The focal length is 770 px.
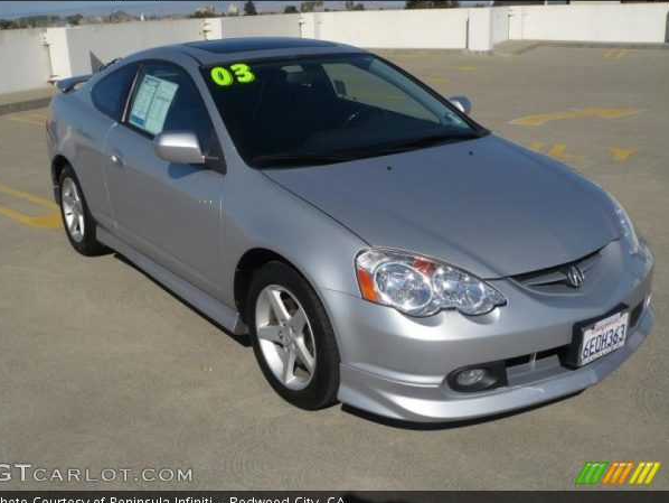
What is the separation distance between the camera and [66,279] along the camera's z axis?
17.4ft

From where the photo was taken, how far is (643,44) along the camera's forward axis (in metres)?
22.1

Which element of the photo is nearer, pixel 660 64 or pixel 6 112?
pixel 6 112

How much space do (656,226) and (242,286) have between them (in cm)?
365

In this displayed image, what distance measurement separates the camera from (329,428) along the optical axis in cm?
339

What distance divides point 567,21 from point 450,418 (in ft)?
78.4

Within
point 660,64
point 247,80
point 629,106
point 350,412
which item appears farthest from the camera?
point 660,64

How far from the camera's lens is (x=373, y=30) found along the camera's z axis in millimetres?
24166

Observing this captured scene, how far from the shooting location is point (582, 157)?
27.7ft

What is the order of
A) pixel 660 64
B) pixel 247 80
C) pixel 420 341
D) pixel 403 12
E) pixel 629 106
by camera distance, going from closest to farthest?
pixel 420 341 → pixel 247 80 → pixel 629 106 → pixel 660 64 → pixel 403 12

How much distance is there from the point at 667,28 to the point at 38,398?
23219 mm

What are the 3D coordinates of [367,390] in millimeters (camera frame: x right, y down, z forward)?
(134, 562, 3134)

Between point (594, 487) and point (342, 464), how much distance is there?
0.98 meters

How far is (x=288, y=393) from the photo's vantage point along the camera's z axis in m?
3.55

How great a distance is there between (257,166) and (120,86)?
1787 millimetres

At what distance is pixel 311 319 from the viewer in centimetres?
323

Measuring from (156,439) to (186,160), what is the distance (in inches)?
52.5

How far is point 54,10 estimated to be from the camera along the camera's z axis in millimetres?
16980

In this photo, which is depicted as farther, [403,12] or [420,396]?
[403,12]

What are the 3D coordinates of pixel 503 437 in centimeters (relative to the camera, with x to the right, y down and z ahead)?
(72, 79, 328)

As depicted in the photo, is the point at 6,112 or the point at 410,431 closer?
the point at 410,431

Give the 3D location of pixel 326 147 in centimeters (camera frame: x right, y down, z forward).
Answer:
(-4, -53, 393)

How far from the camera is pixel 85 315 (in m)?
4.71
